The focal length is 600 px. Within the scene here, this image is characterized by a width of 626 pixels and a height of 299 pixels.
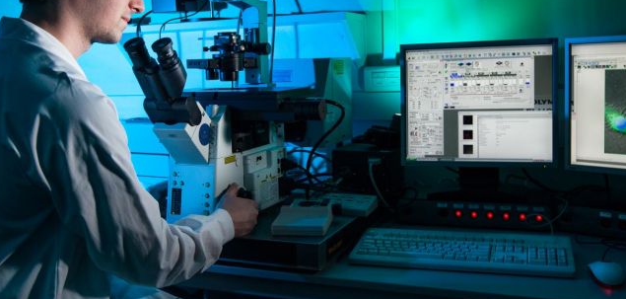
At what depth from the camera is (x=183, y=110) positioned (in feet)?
4.67

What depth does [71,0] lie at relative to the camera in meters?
1.16

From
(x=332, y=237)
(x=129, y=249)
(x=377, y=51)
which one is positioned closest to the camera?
(x=129, y=249)

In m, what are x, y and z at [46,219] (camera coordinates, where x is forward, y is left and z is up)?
(1.08, 0.47, -0.12)

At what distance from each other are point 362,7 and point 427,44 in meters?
0.58

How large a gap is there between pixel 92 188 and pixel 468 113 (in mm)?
1062

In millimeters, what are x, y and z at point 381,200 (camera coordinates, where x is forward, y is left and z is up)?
(1759, -199, -150)

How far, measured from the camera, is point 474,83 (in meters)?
1.67

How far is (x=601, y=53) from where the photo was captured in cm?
154

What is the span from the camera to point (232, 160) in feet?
5.23

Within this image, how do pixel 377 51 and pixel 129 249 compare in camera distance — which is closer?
pixel 129 249

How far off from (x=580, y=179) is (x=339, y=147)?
0.78m

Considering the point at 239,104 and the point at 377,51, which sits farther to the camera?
the point at 377,51

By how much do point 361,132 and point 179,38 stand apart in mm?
848

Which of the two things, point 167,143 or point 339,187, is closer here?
point 167,143

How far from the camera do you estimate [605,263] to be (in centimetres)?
125

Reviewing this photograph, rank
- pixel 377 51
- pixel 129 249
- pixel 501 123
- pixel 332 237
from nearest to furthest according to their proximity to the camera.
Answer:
1. pixel 129 249
2. pixel 332 237
3. pixel 501 123
4. pixel 377 51

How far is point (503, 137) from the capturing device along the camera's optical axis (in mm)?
1680

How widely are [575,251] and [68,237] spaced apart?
1.13 meters

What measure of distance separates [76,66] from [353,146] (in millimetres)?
942

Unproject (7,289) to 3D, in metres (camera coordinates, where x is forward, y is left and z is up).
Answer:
(1.07, 0.53, -0.24)

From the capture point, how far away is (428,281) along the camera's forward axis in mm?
1294

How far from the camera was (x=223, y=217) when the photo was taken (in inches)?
54.2
